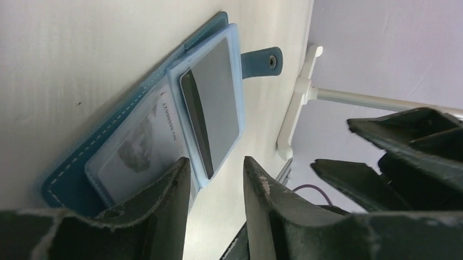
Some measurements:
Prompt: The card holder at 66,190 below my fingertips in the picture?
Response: yes

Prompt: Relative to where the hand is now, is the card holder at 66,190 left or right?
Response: left

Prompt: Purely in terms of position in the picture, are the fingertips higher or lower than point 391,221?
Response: higher

